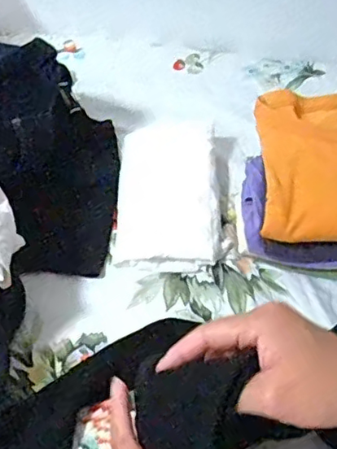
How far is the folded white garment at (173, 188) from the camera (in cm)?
81.0
